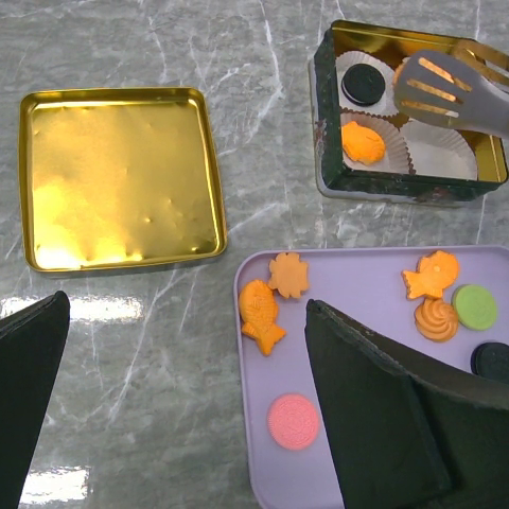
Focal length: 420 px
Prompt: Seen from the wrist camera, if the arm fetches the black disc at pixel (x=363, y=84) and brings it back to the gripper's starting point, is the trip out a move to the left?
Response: No.

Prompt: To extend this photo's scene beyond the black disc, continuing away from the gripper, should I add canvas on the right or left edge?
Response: Right.

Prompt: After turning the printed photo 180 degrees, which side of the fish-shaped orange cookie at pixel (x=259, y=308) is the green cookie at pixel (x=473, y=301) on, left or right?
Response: Left.

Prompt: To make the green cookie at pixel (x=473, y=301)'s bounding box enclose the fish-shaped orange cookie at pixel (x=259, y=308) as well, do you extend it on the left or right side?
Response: Left.

